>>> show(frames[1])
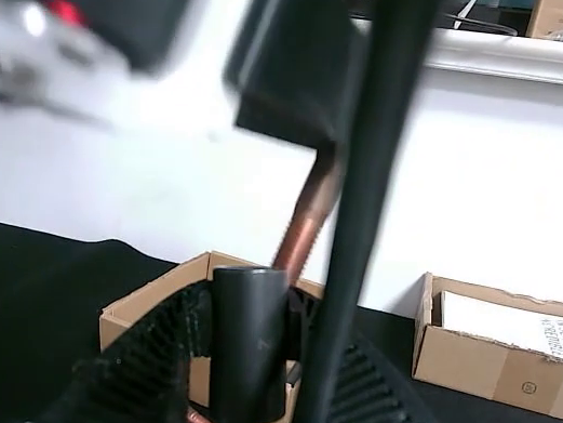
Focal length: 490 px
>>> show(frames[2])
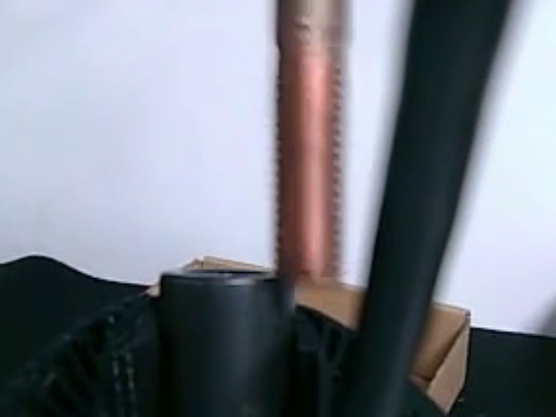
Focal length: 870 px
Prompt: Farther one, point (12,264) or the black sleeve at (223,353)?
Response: point (12,264)

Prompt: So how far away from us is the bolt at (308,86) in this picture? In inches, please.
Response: 3.9 inches

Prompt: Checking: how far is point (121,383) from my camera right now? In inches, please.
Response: 4.4 inches

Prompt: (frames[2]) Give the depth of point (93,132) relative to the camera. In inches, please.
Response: 21.0 inches

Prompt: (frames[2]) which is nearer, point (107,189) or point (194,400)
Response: point (194,400)

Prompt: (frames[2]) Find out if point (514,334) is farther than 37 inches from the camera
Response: no

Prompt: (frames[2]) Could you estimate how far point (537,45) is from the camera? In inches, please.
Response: 17.7 inches

